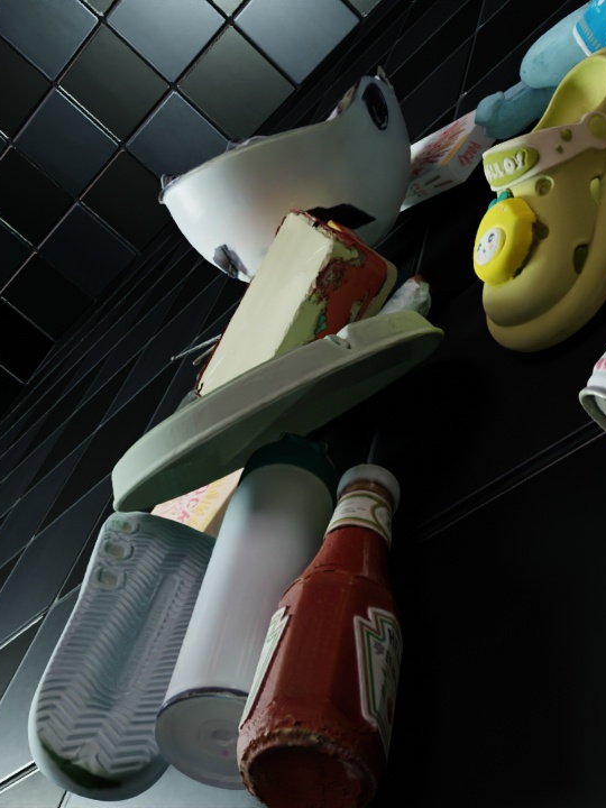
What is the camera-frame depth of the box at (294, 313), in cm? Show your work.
Edges: (308, 211), (205, 397)
Real span parallel to the image plane ≈ 15.8 cm
Span in the image = sqrt((308 - 205)^2 + (397 - 211)^2) = 213 px
Focal length ≈ 1030 px
Depth = focal length * real span / span in the image = 1030 * 15.8 / 213 = 76.4 cm
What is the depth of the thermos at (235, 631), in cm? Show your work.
Edges: (302, 437), (192, 778)
Real span parallel to the image plane ≈ 19.8 cm
Span in the image = sqrt((302 - 192)^2 + (778 - 437)^2) = 358 px
Depth = focal length * real span / span in the image = 1030 * 19.8 / 358 = 57.0 cm
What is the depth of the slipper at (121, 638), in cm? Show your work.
Edges: (144, 512), (86, 797)
Real span parallel to the image plane ≈ 17.0 cm
Span in the image = sqrt((144 - 86)^2 + (797 - 512)^2) = 291 px
Depth = focal length * real span / span in the image = 1030 * 17.0 / 291 = 60.2 cm
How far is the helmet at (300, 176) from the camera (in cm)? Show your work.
Edges: (186, 241), (405, 125)
Real span parallel to the image plane ≈ 22.5 cm
Span in the image = sqrt((405 - 186)^2 + (241 - 125)^2) = 248 px
Depth = focal length * real span / span in the image = 1030 * 22.5 / 248 = 93.4 cm
